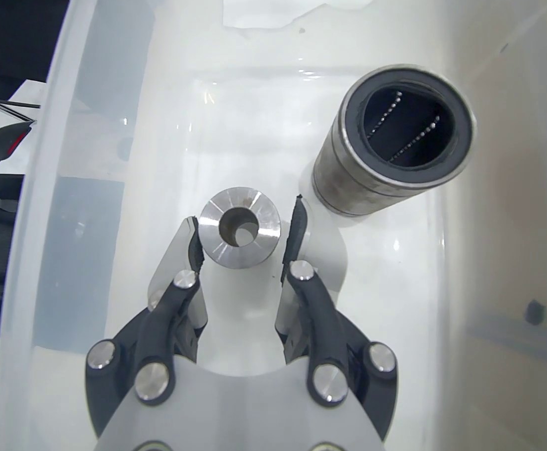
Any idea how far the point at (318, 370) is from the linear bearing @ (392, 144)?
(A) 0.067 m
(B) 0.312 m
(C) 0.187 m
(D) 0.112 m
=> D
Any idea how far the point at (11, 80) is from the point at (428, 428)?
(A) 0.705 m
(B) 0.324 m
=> A
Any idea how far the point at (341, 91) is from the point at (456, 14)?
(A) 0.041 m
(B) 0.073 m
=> B
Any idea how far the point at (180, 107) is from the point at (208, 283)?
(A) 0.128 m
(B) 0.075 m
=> A
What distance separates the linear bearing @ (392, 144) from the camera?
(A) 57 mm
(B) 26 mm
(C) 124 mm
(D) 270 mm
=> C
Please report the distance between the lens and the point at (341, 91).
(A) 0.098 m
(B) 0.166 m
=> B
